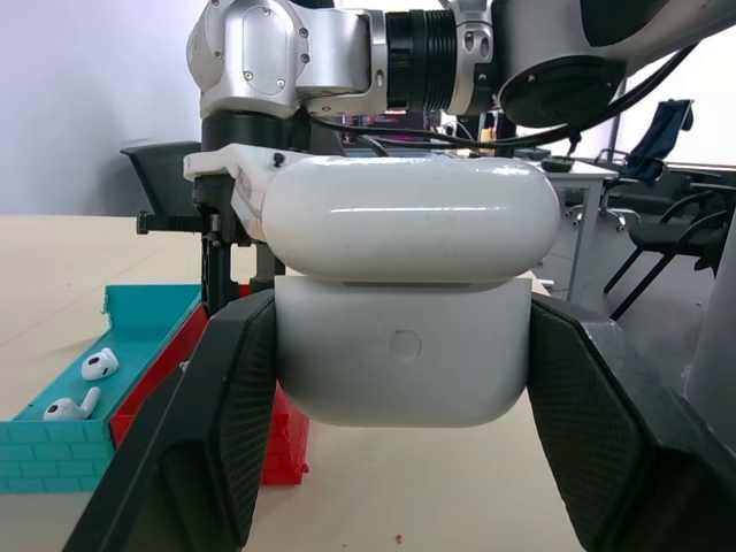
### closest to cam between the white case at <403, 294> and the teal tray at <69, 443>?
The white case.

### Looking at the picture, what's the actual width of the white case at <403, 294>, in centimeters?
Approx. 2.7cm.

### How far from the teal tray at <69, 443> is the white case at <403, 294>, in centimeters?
Approx. 21.6cm.

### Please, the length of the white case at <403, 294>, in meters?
Approx. 0.049m.

